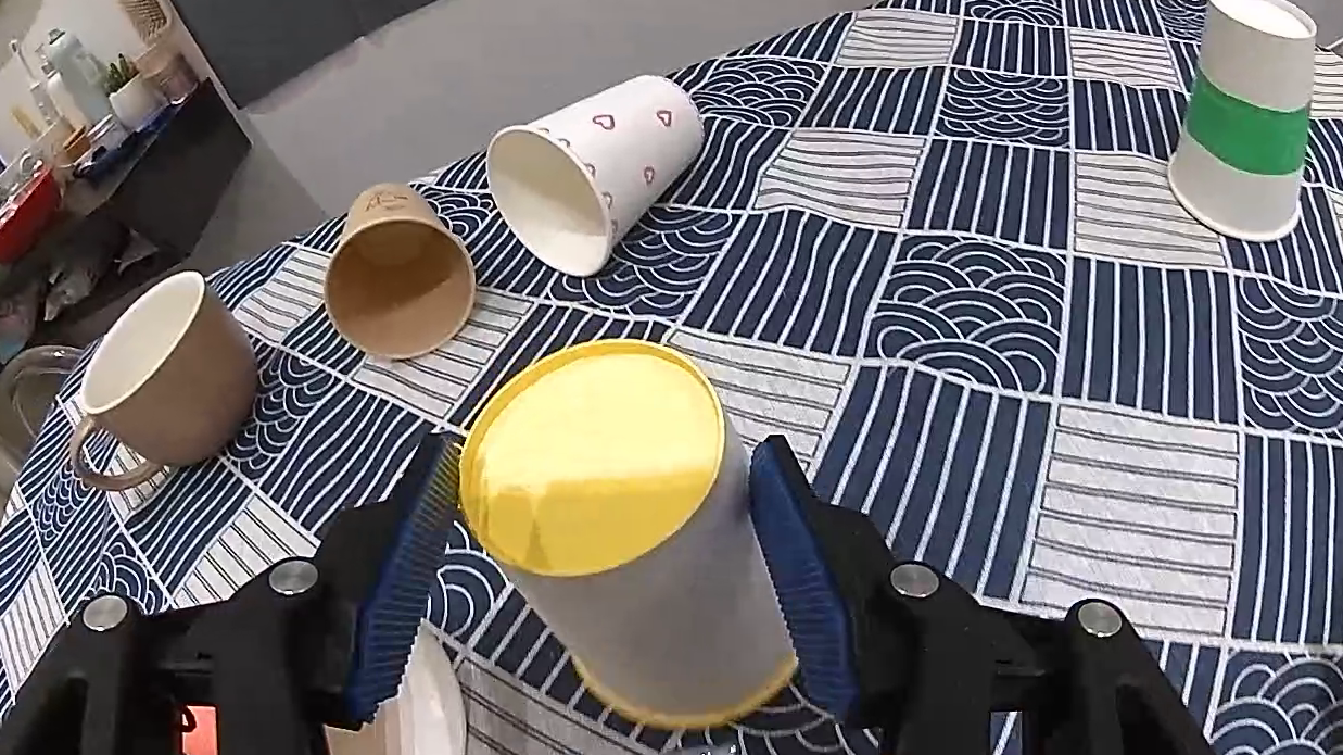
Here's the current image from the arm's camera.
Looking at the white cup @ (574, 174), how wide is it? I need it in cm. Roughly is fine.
Maybe 6 centimetres.
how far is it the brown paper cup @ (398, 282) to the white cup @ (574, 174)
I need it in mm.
I'd say 111 millimetres.
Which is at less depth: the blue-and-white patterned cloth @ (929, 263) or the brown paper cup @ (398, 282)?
The blue-and-white patterned cloth is the nearer one.
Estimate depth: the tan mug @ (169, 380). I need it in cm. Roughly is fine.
Approximately 27 centimetres.
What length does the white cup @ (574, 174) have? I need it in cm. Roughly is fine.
It comes to about 10 centimetres.
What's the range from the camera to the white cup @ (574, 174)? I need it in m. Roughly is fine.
0.29 metres, roughly.
